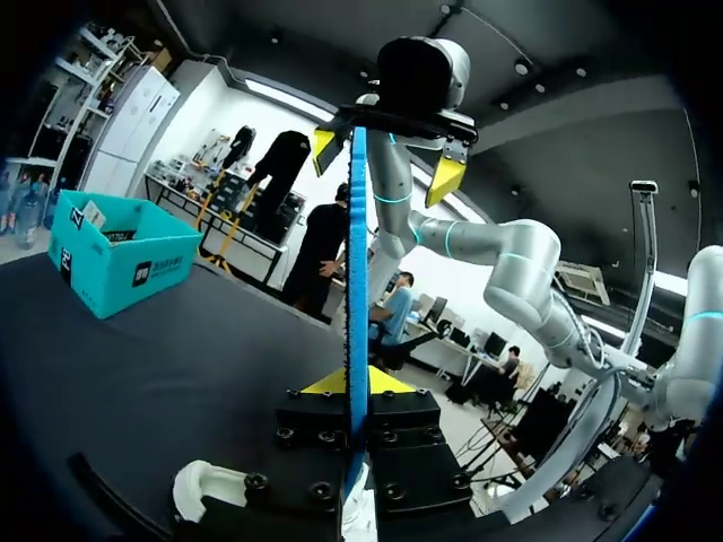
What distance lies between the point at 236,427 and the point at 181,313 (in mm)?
326

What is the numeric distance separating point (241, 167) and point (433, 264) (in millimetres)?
3132

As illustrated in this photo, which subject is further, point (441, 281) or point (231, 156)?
point (441, 281)

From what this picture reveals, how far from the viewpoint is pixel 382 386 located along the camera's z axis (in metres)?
0.09

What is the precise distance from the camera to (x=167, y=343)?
0.34 meters

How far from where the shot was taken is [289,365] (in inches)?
22.21

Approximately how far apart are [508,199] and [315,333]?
12.185ft

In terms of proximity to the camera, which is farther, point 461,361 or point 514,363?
point 461,361

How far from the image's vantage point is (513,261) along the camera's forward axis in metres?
0.35

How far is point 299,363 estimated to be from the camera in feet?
1.99

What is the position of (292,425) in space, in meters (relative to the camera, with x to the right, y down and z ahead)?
(-0.022, 0.049, 0.066)

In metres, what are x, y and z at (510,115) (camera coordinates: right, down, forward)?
(1.388, -1.486, 1.490)

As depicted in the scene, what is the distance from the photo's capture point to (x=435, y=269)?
355.8 cm

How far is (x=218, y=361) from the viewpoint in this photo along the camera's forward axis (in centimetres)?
40.5

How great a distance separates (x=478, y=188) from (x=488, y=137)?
3.762 feet

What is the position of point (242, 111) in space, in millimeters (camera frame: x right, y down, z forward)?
(-1747, -2475, 2606)

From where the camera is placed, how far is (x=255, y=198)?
2464 millimetres

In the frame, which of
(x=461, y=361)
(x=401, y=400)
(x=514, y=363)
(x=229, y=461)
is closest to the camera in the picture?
(x=401, y=400)

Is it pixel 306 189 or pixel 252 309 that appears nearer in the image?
pixel 252 309

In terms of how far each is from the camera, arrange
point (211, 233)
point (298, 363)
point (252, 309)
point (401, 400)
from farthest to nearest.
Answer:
point (211, 233) > point (252, 309) > point (298, 363) > point (401, 400)

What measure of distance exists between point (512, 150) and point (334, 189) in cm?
250.7

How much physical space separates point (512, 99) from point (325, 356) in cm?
260.0

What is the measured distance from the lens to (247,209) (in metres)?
2.49
